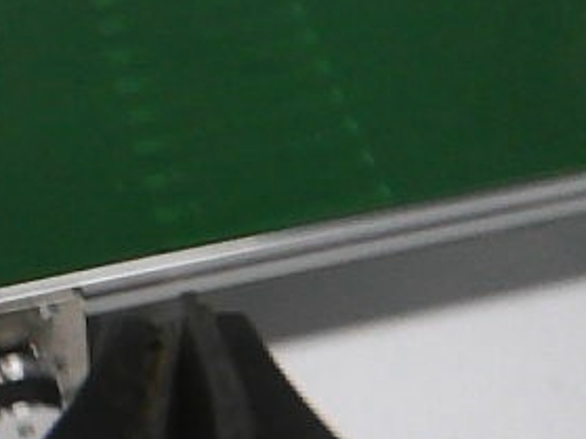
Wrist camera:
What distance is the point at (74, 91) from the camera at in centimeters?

About 37.2 centimeters

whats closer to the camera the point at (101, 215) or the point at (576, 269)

The point at (101, 215)

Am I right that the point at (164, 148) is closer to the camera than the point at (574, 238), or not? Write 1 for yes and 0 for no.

1

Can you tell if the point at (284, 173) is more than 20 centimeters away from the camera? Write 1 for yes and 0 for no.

1

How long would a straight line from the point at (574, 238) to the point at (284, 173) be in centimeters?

About 14.3 centimeters

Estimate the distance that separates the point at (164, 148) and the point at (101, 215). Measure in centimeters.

About 3.6 centimeters

